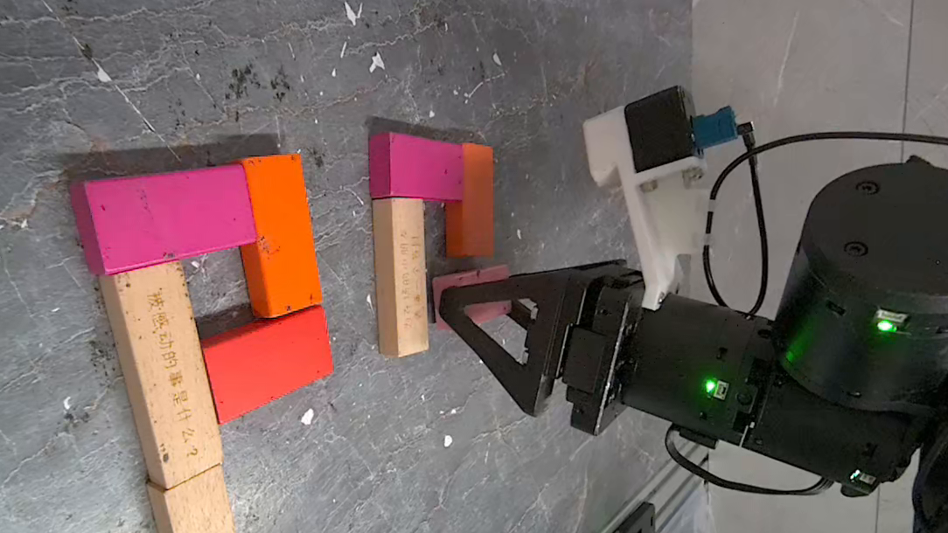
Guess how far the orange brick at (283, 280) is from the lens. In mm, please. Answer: 239mm
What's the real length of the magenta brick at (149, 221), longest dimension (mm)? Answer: 60mm
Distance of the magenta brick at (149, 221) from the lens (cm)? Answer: 19.7cm
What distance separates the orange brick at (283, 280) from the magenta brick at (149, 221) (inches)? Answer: 2.3in
